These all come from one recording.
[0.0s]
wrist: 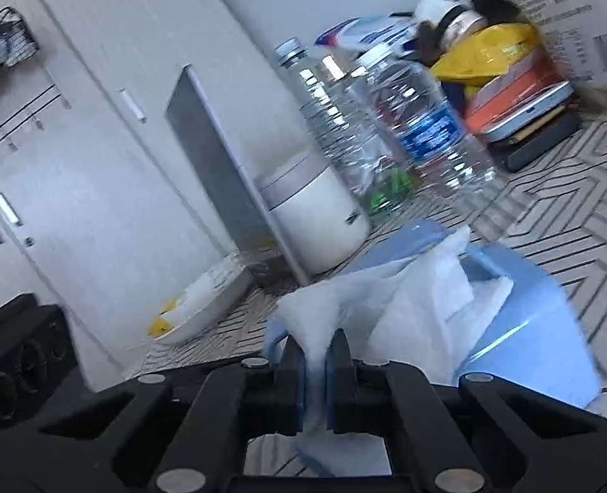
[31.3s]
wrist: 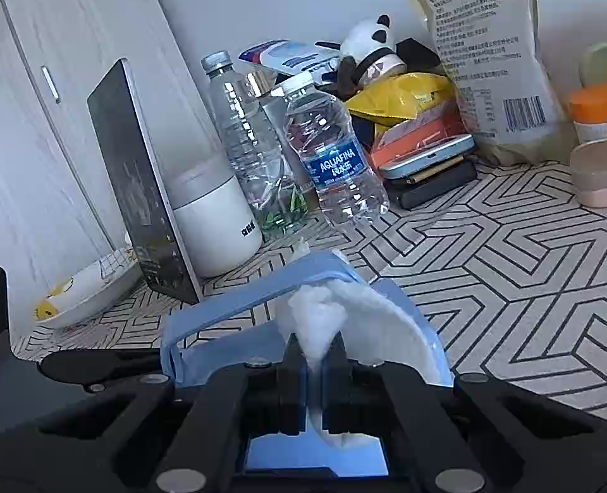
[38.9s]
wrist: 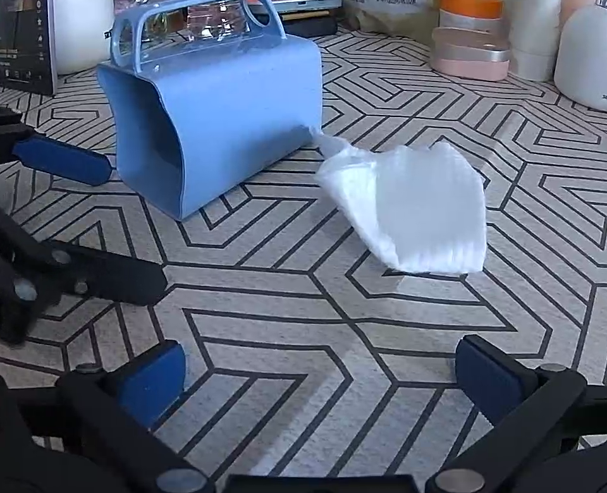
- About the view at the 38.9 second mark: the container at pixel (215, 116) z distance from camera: 20.8 cm
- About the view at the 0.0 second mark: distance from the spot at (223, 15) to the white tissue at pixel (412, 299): 110.3 cm
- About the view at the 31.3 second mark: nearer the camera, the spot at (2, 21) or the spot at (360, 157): The spot at (360, 157)
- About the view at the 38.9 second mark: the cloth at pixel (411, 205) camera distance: 19.5 cm
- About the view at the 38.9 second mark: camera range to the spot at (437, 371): 15.2 cm
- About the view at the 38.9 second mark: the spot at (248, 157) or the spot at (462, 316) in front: The spot at (462, 316)
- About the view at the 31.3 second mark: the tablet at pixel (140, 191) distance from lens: 45.7 cm
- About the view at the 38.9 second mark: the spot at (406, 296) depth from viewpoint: 18.2 cm
